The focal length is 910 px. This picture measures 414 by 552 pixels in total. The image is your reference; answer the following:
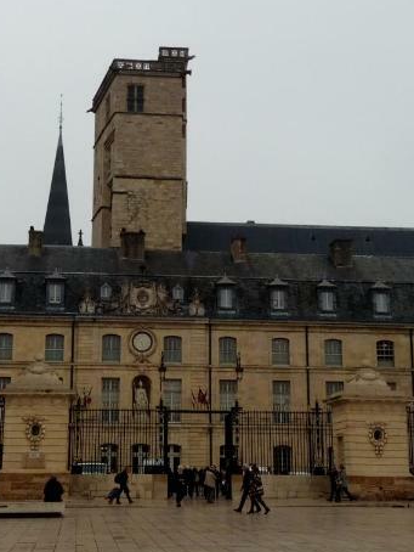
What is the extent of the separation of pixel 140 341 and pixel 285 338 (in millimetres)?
7912

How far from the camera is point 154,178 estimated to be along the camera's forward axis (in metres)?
59.1

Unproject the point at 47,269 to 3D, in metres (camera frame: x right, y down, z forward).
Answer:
(-8.71, -0.36, 49.36)

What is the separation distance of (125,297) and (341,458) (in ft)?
74.9

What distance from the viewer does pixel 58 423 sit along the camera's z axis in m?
25.0

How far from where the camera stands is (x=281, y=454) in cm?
4521

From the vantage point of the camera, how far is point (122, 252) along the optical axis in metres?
51.1

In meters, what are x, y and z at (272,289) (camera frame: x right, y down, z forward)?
(3.58, 0.77, 49.70)

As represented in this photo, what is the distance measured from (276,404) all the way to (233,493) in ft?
59.4

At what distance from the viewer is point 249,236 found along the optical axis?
204 feet

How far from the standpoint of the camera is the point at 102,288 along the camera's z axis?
4811 centimetres

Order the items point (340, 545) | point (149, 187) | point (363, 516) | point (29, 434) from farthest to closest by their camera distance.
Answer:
1. point (149, 187)
2. point (29, 434)
3. point (363, 516)
4. point (340, 545)

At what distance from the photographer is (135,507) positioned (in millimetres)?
24258

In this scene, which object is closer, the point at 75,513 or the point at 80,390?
the point at 75,513

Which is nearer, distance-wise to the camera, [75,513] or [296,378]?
[75,513]

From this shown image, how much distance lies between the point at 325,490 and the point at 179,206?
111 feet

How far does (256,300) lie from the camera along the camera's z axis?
4948 cm

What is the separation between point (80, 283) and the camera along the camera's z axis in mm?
48490

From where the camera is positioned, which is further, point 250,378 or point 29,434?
point 250,378

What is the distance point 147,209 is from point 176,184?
261 cm

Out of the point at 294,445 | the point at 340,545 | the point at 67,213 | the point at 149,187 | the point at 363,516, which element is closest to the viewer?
the point at 340,545

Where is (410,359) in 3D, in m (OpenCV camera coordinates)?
(11.12, 4.55, 49.66)

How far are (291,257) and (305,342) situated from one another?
6671 mm
